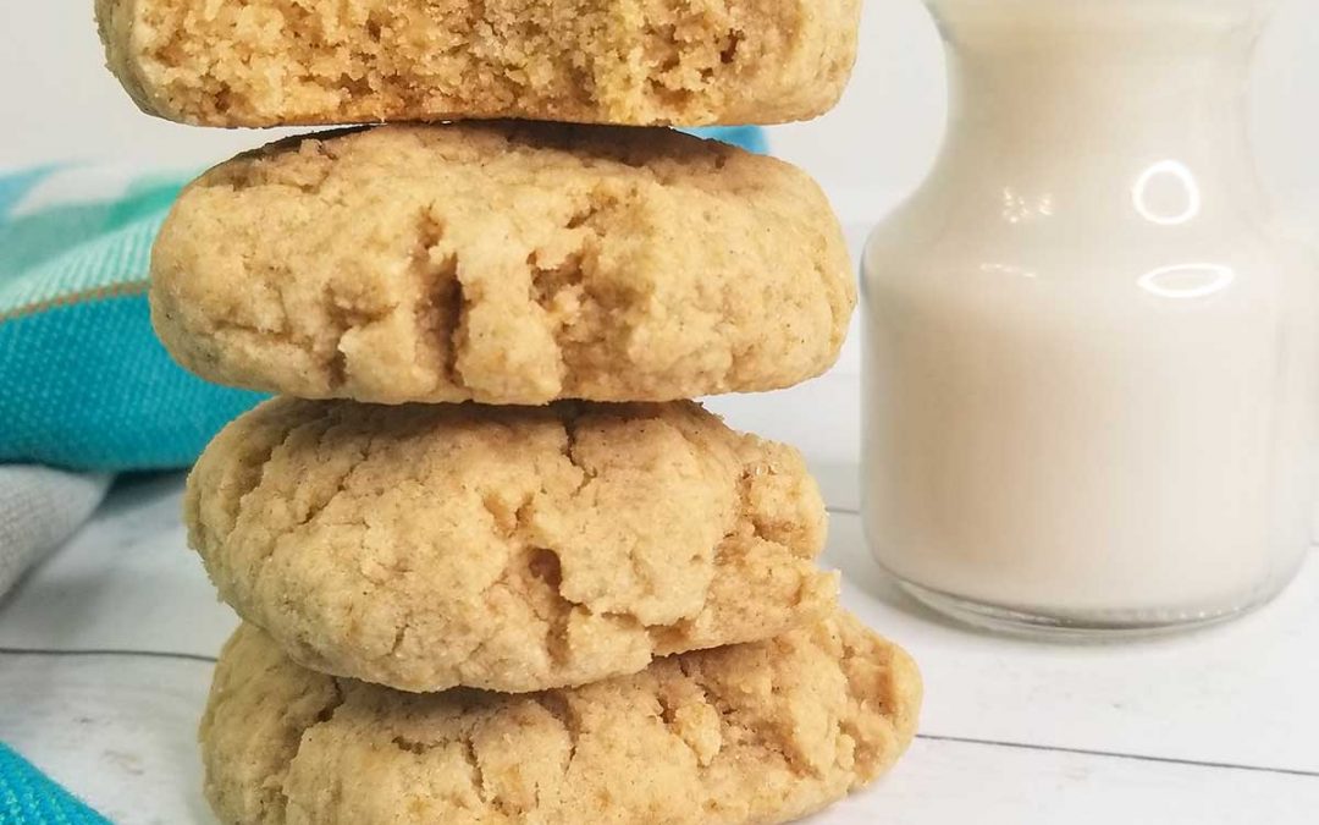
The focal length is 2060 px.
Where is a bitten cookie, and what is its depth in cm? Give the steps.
Location: (506, 267)
Opposite edges: (152, 267), (848, 267)
Apparent size = 848 - 152 = 696 px
Real size ~ 6.4 cm
Distance = focal length * real size / apparent size = 2060 * 6.4 / 696 = 18.9 cm
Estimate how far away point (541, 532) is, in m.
0.192
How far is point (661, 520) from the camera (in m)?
0.195
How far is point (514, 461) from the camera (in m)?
0.197
